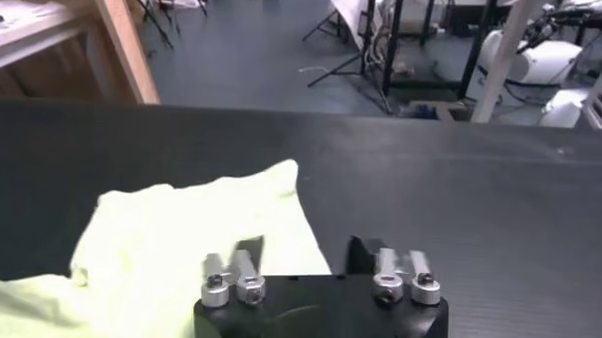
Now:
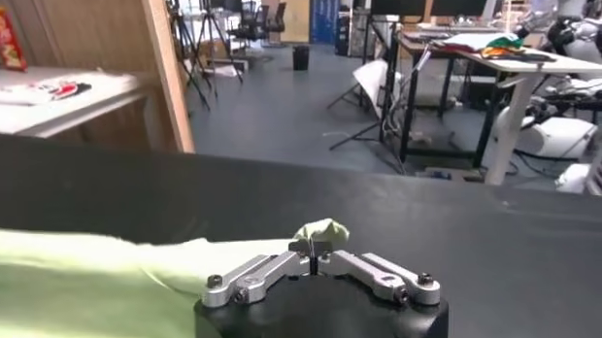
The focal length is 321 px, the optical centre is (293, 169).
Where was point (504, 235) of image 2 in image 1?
[570, 200]
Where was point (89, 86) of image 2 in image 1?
[1, 19]
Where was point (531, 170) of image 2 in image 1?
[514, 99]
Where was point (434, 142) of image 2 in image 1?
[417, 73]
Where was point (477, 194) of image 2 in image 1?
[519, 142]
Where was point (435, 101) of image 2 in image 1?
[417, 28]
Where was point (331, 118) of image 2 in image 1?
[307, 51]
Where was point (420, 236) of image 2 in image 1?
[461, 209]
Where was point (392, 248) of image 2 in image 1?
[427, 230]
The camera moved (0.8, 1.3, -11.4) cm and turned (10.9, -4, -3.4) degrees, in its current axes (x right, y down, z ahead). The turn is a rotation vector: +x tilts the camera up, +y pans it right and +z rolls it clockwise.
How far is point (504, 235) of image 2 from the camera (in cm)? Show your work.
Match in image 1: (570, 200)
Lens distortion: small
With the camera's turn undone = (570, 200) rotated by (-10.9, 4, 3.4) degrees = (621, 287)
Disparity in x = 621 - 504 = 117 px
Pixels from centre = 621 - 293 = 328 px
Depth = (focal length * move right - pixels from centre * move ahead) / disparity = (321 * 0.8 - 328 * (-11.4)) / 117 = (256.8 - (-3739.2)) / 117 = 3996 / 117 = 34.2 cm
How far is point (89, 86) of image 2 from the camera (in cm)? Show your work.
Match in image 1: (1, 19)
Lens distortion: small
With the camera's turn undone = (1, 19) rotated by (-10.9, 4, 3.4) degrees = (63, 80)
Disparity in x = 63 - 89 = -26 px
Pixels from centre = 63 - 293 = -230 px
Depth = (focal length * move right - pixels from centre * move ahead) / disparity = (321 * 0.8 - (-230) * (-11.4)) / (-26) = (256.8 - 2622) / (-26) = -2365.2 / (-26) = 91.0 cm
